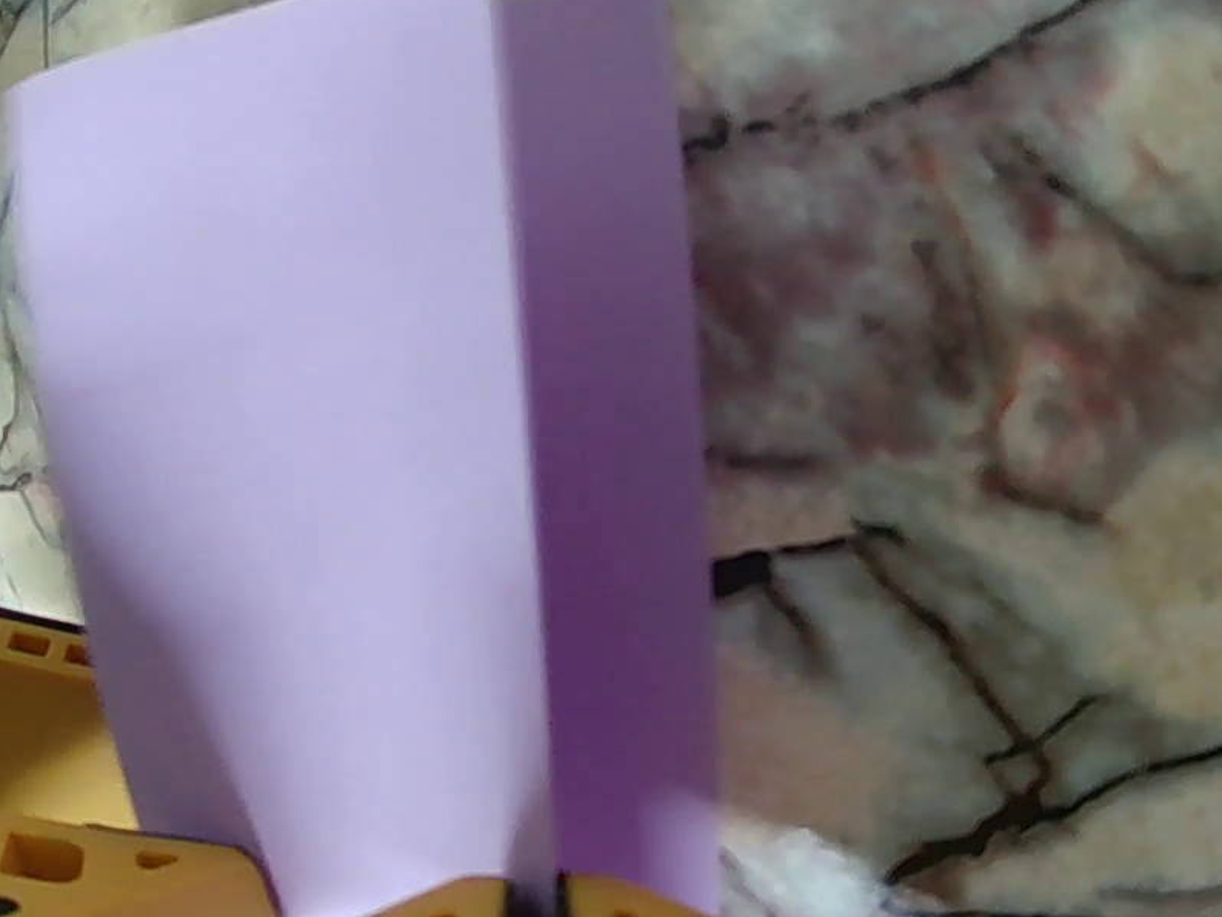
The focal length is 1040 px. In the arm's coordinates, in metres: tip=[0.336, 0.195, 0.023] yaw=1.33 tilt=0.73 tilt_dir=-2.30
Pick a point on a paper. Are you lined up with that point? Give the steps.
Paper: at (354, 245)
Spot straight below the gripper: (667, 761)
Gap right in the picture ≈ -0.029 m
Gap up in the picture ≈ 0.055 m
Picture right, in the arm's axes = (cos(yaw), sin(yaw)) = (cos(1.33), sin(1.33)) = (0.238, 0.971)
Picture up, in the arm's axes = (-sin(yaw), cos(yaw)) = (-0.971, 0.238)
Move = gap right × picture right + gap up × picture up = -0.029 × (0.238, 0.971) + 0.055 × (-0.971, 0.238) = (-0.060, -0.015) m
Goal = tip + move = (0.336, 0.195) + (-0.060, -0.015) = (0.276, 0.180) m
Length of the move = √((-0.060)² + (-0.015)²) = 0.062 m
Lined up (within 0.02 m)? 0.062 ≥ 0.02, so no
